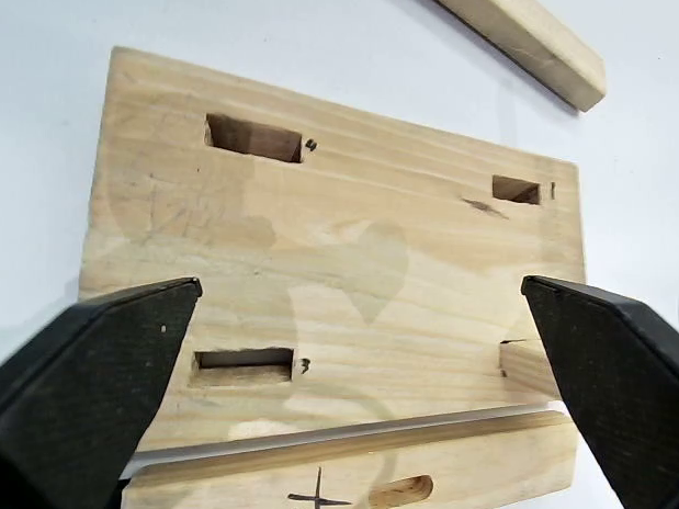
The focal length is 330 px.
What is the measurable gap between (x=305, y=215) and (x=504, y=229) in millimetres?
106

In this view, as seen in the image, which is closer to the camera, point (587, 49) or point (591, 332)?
point (591, 332)

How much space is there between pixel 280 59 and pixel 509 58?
0.542 ft

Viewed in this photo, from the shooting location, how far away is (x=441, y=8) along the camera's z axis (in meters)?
0.223

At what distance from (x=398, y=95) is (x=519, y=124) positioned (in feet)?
0.305

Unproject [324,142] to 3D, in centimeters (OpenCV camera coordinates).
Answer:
(-0.6, -4.9, 14.7)

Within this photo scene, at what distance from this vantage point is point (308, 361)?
0.132m

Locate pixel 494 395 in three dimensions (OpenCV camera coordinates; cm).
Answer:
(7.4, 6.8, 15.5)

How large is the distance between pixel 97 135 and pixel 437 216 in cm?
15.3

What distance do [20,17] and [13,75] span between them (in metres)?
0.028

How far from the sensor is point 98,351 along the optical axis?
2.41 inches

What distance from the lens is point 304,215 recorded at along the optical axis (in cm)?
13.9

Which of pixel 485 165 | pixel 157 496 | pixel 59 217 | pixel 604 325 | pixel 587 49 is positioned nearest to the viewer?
pixel 604 325

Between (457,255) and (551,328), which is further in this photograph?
(457,255)

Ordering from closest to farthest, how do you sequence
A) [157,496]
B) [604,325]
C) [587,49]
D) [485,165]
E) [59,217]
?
[604,325], [157,496], [59,217], [485,165], [587,49]

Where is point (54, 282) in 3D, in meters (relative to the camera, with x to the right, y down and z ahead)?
(-0.110, 0.011, 0.133)

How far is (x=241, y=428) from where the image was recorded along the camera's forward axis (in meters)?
0.120

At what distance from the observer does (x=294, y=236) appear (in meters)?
0.136

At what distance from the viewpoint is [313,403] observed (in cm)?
13.1

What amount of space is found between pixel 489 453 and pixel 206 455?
4.97 inches

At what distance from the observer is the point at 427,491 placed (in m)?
0.140

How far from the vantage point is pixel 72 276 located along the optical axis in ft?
0.443

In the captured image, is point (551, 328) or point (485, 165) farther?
point (485, 165)
